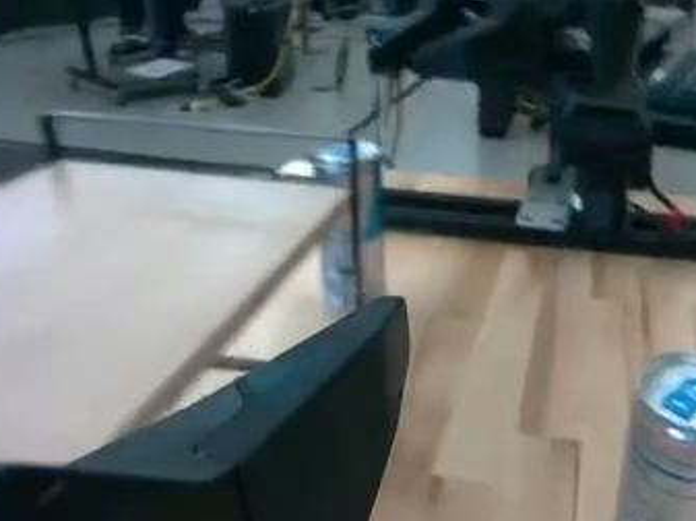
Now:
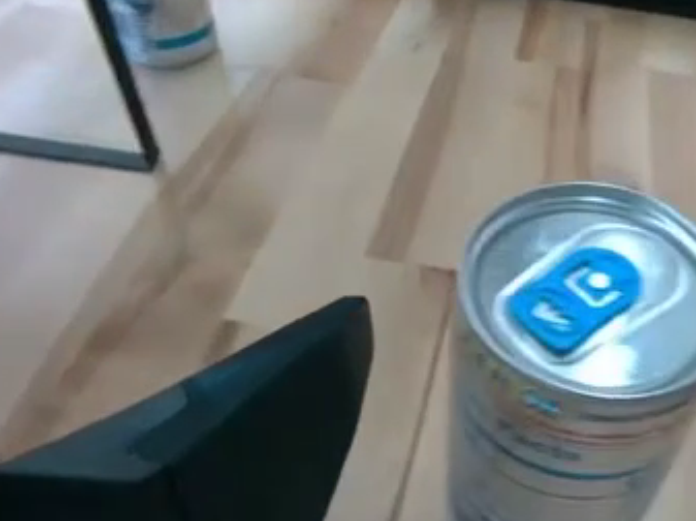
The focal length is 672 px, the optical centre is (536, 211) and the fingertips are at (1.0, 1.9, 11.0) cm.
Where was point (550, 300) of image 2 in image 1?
[677, 397]
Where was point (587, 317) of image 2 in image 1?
[694, 403]
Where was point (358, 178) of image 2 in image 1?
[500, 383]
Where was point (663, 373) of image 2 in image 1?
out of view
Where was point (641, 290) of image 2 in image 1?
out of view
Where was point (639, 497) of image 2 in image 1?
out of view
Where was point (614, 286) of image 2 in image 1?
out of view
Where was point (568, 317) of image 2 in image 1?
[686, 403]
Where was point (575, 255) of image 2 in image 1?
[686, 380]
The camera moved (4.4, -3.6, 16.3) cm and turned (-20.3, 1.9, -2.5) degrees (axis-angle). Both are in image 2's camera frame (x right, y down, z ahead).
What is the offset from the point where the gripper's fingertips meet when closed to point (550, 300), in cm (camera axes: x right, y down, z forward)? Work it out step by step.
In image 1: (677, 397)
Lens distortion: small
Corrected for the turn = (677, 397) rotated by (20.3, -1.9, 2.5) degrees = (647, 159)
Disparity in y = 159 - 300 = -141 px
Pixels from centre = 159 - 211 = -52 px
Depth = (focal length * move down - pixels from centre * move ahead) / disparity = (672 * (-3.6) - (-52) * 16.3) / (-141) = (-2419.2 - (-847.6)) / (-141) = -1571.6 / (-141) = 11.1 cm
Right of the camera = (x - centre x) * depth / focal length = (550 - 536) * 11.1 / 672 = 0.2 cm
Down from the camera = (y - centre y) * depth / focal length = (300 - 211) * 11.1 / 672 = 1.5 cm
From the fingertips = (right, down, depth) - fingertips = (0.2, 1.5, 11.1) - (1.0, 1.9, 11.0) = (-0.8, -0.4, 0.1) cm
Would closing now pinch that exact spot? yes
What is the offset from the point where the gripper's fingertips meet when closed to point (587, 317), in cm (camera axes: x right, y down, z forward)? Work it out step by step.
In image 1: (694, 403)
Lens distortion: small
Corrected for the turn = (694, 403) rotated by (20.3, -1.9, 2.5) degrees = (662, 165)
Disparity in y = 165 - 317 = -152 px
Pixels from centre = 165 - 211 = -46 px
Depth = (focal length * move down - pixels from centre * move ahead) / disparity = (672 * (-3.6) - (-46) * 16.3) / (-152) = (-2419.2 - (-749.8)) / (-152) = -1669.4 / (-152) = 11.0 cm
Right of the camera = (x - centre x) * depth / focal length = (587 - 536) * 11.0 / 672 = 0.8 cm
Down from the camera = (y - centre y) * depth / focal length = (317 - 211) * 11.0 / 672 = 1.7 cm
From the fingertips = (right, down, depth) - fingertips = (0.8, 1.7, 11.0) - (1.0, 1.9, 11.0) = (-0.2, -0.2, 0.0) cm
Would closing now pinch that exact spot? yes
